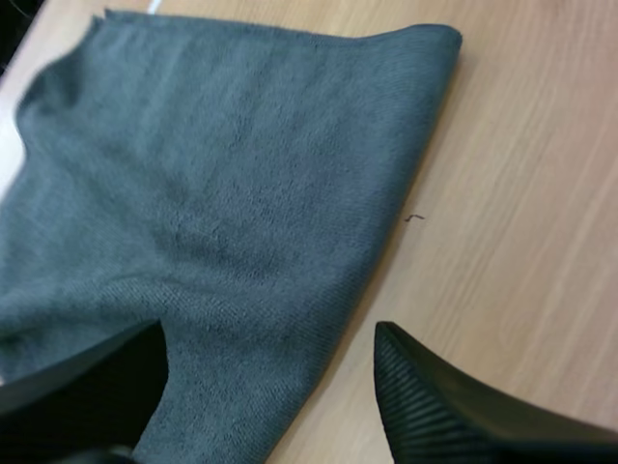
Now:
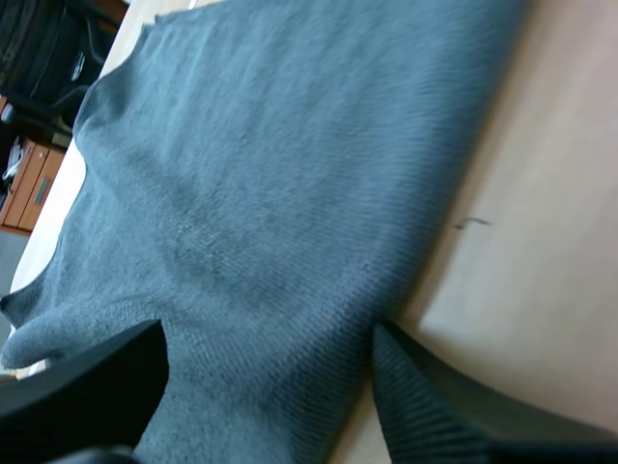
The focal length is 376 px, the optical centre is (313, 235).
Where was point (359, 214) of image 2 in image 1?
[342, 210]
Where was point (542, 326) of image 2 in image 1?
[455, 275]
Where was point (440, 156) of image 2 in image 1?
[398, 176]
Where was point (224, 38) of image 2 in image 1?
[201, 54]
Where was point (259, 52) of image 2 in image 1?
[242, 76]
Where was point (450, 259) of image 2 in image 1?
[403, 239]
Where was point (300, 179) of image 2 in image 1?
[291, 183]
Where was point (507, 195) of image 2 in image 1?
[436, 202]
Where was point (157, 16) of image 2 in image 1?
[108, 10]
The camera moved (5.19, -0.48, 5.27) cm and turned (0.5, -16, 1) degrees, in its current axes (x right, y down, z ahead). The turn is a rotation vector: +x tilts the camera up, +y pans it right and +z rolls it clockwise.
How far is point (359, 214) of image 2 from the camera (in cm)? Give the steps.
Same point in image 1: (342, 210)
Lens distortion: small
With the camera's turn undone = (342, 210) rotated by (-0.5, 16, -1) degrees = (452, 210)
Parallax in x = 452 - 359 = 93 px
Pixels from centre = 452 - 313 = 139 px
Depth = (focal length * move right - pixels from centre * move ahead) / parallax = (376 * 5.19 - 139 * 5.27) / 93 = (1951.44 - 732.53) / 93 = 1218.91 / 93 = 13.1 cm
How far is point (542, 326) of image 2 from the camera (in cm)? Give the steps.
Same point in image 1: (455, 275)
Lens distortion: small
With the camera's turn undone = (455, 275) rotated by (-0.5, 16, -1) degrees = (594, 281)
Parallax in x = 594 - 542 = 52 px
Pixels from centre = 594 - 313 = 281 px
Depth = (focal length * move right - pixels from centre * move ahead) / parallax = (376 * 5.19 - 281 * 5.27) / 52 = (1951.44 - 1480.87) / 52 = 470.57 / 52 = 9.0 cm
